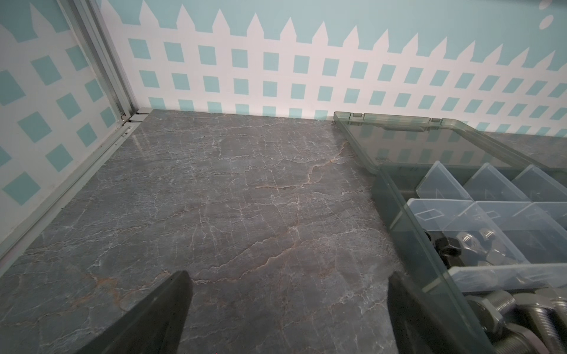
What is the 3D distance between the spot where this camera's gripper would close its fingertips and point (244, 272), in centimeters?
11.6

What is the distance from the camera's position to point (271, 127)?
385 millimetres

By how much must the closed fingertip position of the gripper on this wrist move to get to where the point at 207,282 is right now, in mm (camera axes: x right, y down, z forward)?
(-74, 46, 91)

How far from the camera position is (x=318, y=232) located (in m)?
0.232

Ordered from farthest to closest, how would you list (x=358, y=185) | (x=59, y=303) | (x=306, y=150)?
(x=306, y=150), (x=358, y=185), (x=59, y=303)

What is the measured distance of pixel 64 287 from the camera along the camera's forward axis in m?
0.171

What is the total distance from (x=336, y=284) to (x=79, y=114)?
0.463 meters

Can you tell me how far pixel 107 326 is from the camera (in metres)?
0.156

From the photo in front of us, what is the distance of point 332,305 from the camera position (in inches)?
7.12

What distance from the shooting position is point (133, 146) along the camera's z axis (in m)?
0.307

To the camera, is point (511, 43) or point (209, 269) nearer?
point (209, 269)

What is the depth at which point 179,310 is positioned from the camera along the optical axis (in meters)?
0.092

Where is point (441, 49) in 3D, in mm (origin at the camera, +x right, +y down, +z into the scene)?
(307, -227, 393)

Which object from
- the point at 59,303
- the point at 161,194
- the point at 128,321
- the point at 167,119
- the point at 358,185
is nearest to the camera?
the point at 128,321

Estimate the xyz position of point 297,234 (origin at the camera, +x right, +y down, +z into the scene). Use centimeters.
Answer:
(1.2, 6.9, 22.8)

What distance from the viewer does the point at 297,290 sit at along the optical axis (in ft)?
0.614

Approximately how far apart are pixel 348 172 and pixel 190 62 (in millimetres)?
352

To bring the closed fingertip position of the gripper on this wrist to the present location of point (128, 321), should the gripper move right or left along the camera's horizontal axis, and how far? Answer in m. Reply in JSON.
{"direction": "left", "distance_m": 0.052}

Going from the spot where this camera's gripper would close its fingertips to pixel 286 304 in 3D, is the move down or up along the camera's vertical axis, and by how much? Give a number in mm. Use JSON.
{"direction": "down", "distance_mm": 62}

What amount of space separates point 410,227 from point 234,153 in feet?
0.830

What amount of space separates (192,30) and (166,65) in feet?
0.275

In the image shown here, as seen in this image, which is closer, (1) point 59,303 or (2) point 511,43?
(1) point 59,303

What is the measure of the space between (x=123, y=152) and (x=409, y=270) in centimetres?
40.2

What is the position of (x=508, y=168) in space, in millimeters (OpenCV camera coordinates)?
(314, -4, 280)

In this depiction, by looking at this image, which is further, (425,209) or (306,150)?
(306,150)

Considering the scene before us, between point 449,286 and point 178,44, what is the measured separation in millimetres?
492

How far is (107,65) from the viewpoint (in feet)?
1.158
